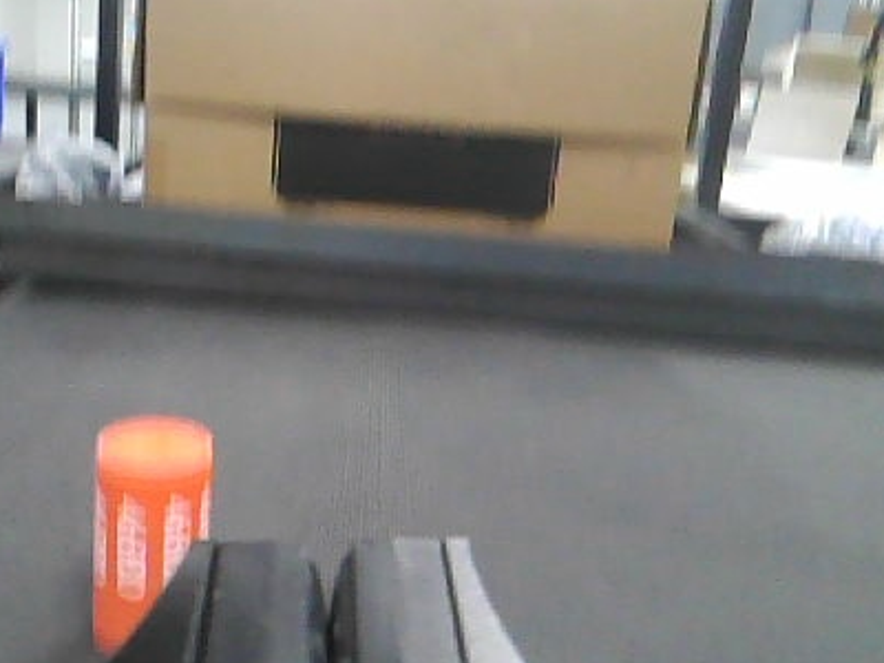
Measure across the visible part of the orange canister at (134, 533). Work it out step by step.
Physical size ≈ 4.3 cm
Edge pixels: (93, 532), (206, 535)
Apparent size = √((206 - 93)² + (535 - 532)²) = 113 px
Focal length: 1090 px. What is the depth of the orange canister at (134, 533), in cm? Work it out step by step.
Depth = focal length · physical size / apparent size = 1090 · 4.3 / 113 = 41.5 cm
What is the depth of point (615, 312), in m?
0.93
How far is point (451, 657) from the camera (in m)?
0.09
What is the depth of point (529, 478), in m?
0.63
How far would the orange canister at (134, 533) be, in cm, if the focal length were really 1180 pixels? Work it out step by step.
Depth = focal length · physical size / apparent size = 1180 · 4.3 / 113 = 44.9 cm
